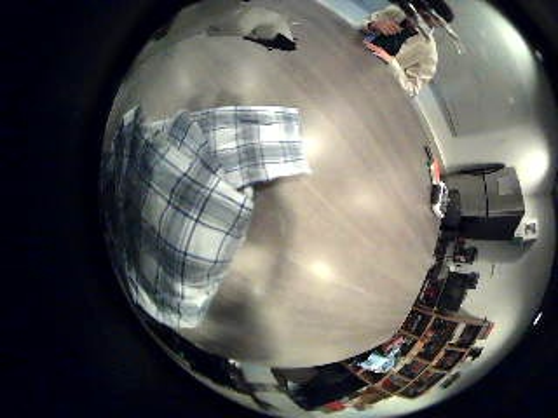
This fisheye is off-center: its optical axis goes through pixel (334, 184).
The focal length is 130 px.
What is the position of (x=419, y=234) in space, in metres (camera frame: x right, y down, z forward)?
(0.336, 0.199, 0.443)

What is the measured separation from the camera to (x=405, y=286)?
0.378 m

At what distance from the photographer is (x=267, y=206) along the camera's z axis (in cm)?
17.4

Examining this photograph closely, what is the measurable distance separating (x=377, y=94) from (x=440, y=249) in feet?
7.788

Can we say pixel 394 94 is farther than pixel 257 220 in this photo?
Yes

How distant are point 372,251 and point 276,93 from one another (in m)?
0.388

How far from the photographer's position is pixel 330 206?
9.18 inches

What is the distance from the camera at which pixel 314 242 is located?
0.208 meters

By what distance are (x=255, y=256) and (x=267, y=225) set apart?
0.167ft

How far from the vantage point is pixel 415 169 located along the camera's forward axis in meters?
0.461

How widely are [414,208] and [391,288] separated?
0.933 feet

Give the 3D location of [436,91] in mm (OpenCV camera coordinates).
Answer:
(1191, -1083, 1056)

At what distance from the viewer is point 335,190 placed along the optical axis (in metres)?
0.242

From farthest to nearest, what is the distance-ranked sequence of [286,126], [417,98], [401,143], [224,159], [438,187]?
1. [417,98]
2. [438,187]
3. [401,143]
4. [286,126]
5. [224,159]

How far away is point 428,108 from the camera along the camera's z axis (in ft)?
4.227

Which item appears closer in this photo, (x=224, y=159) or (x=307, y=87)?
(x=224, y=159)

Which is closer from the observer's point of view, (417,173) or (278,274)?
(278,274)

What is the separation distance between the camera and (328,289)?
0.211 metres

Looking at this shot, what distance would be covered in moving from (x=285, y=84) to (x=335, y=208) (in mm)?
256

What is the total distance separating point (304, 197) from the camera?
0.207 metres

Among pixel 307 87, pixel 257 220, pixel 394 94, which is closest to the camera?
pixel 257 220

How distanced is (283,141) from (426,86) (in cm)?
183.4

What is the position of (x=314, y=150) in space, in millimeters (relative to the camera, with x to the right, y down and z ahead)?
(-35, -59, 226)
